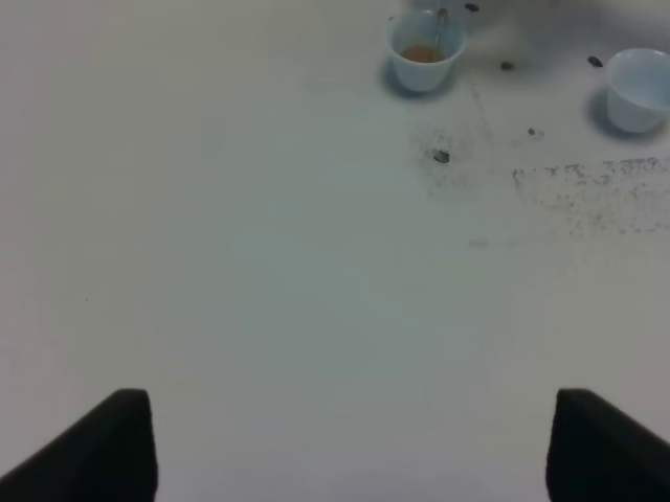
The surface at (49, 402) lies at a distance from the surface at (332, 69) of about 322 millimeters.
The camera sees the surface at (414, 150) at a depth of 473 millimeters.
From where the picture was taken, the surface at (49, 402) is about 365 millimeters away.
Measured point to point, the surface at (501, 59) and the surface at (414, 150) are 127 millimeters apart.
